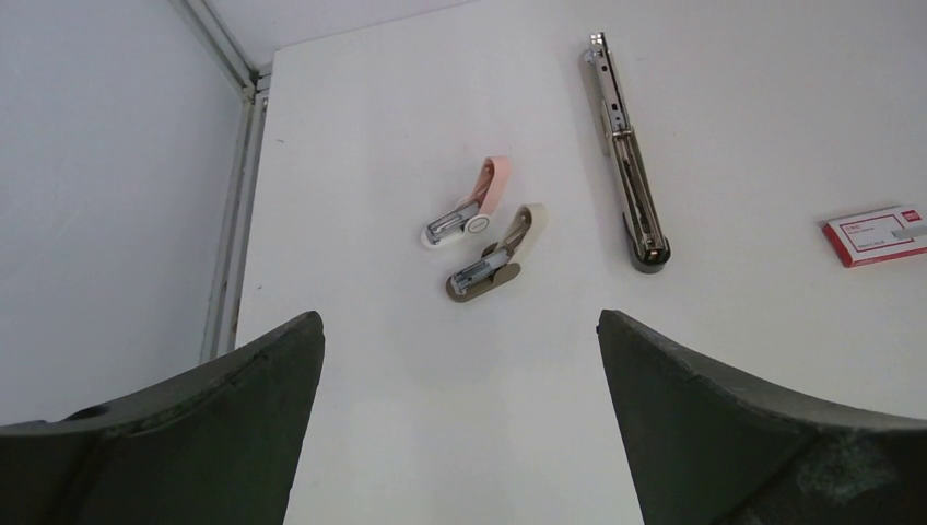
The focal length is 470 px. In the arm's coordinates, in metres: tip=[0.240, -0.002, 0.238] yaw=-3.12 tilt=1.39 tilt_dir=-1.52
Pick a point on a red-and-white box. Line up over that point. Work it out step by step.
Red-and-white box: at (877, 235)
Spot straight below the gripper: (520, 439)
Error right in the picture ≈ 0.291 m
Error up in the picture ≈ 0.142 m
Picture right, in the arm's axes = (cos(yaw), sin(yaw)) = (cos(-3.12), sin(-3.12)) = (-1.000, -0.022)
Picture up, in the arm's axes = (-sin(yaw), cos(yaw)) = (0.022, -1.000)
Move = error right · picture right + error up · picture up = 0.291 · (-1.000, -0.022) + 0.142 · (0.022, -1.000) = (-0.288, -0.148) m
Goal = tip + move = (0.240, -0.002) + (-0.288, -0.148) = (-0.048, -0.150) m
Distance to move = √((-0.288)² + (-0.148)²) = 0.324 m
Lined up already (within 0.02 m)? 0.324 ≥ 0.02, so no
